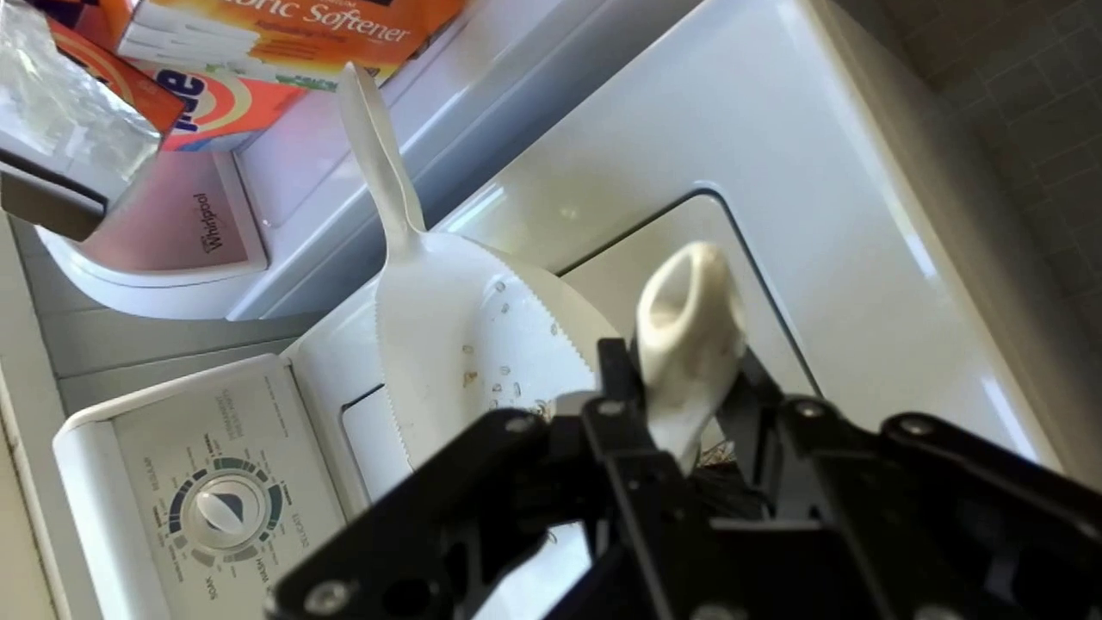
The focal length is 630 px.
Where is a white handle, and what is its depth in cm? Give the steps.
Position in the image: (365, 117)
Opposite edges: (346, 64), (409, 243)
Size in pixels = √((409 − 346)² + (243 − 64)²) = 190 px
Actual size ≈ 13.1 cm
Depth = focal length × actual size / size in pixels = 630 × 13.1 / 190 = 43.4 cm
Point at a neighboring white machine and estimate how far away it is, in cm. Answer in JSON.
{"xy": [759, 143], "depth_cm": 33.5}
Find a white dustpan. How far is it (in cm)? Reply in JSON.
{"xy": [487, 345], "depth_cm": 47.6}
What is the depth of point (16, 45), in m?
0.39
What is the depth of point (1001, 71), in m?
1.02
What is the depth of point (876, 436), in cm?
12.6
